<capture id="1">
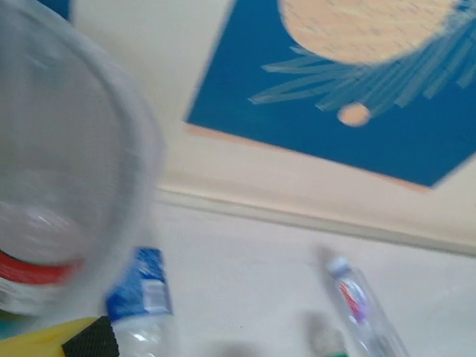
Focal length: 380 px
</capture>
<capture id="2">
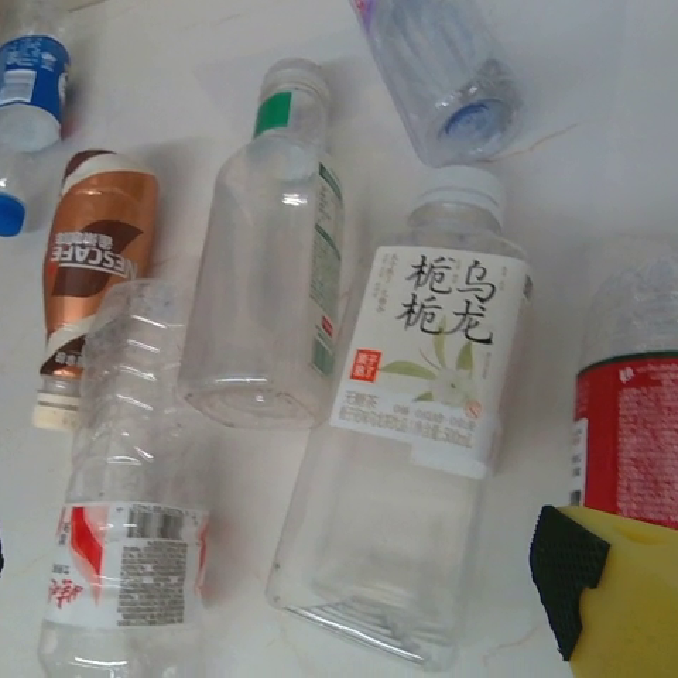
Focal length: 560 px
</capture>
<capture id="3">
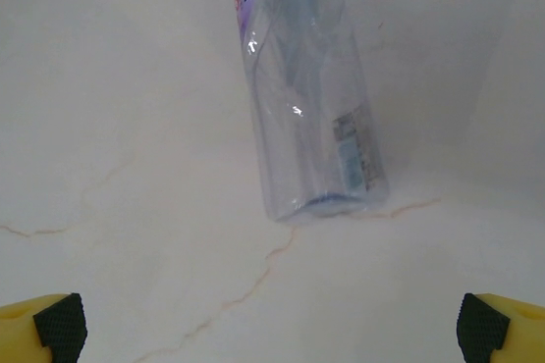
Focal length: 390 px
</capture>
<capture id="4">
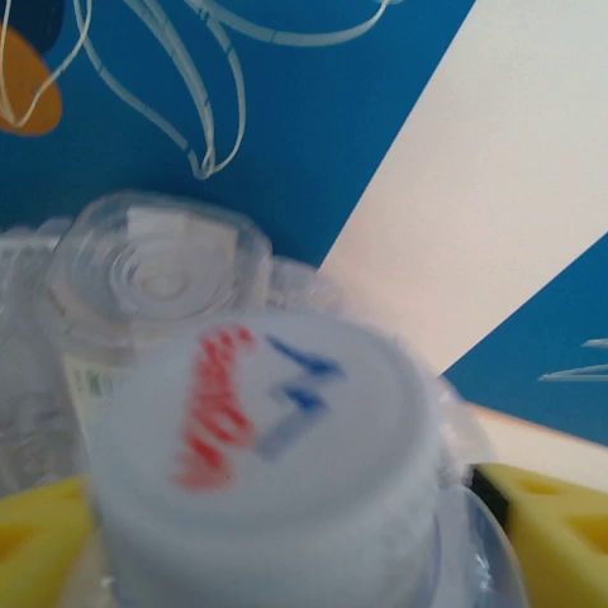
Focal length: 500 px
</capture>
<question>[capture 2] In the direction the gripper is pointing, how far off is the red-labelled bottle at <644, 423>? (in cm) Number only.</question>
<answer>6.8</answer>
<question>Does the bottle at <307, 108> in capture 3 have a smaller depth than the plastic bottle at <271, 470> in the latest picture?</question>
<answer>no</answer>
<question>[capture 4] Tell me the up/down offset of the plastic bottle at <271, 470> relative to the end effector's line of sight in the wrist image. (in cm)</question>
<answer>up 1.8</answer>
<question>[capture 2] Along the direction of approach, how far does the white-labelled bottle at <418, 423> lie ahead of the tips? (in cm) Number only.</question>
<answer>9.5</answer>
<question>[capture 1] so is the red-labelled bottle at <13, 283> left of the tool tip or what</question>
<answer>yes</answer>
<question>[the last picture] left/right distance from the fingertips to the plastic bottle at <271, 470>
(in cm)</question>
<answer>left 0.5</answer>
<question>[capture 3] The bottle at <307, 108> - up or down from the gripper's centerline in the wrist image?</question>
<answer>up</answer>
